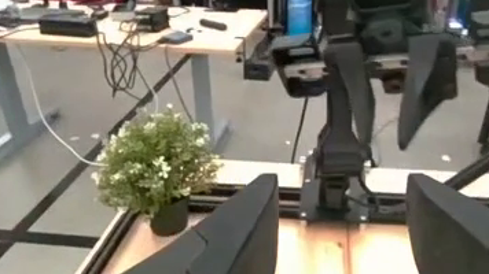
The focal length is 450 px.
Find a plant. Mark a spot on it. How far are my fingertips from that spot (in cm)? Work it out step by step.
Where the fingertips would meet: pixel (345, 196), depth ~ 11.0 cm
Plant: pixel (155, 166), depth ~ 67.3 cm
Forward = object depth - fingertip depth = 67.3 - 11.0 = 56.3 cm
Right of the fingertips ~ -23.5 cm
Down from the fingertips ~ 5.3 cm
Distance = sqrt(forward**2 + right**2 + down**2) = sqrt(56.3**2 + (-23.5)**2 + 5.3**2) = 61.2 cm
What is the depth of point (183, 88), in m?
3.380
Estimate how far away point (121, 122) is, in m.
2.999
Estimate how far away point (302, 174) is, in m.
0.951
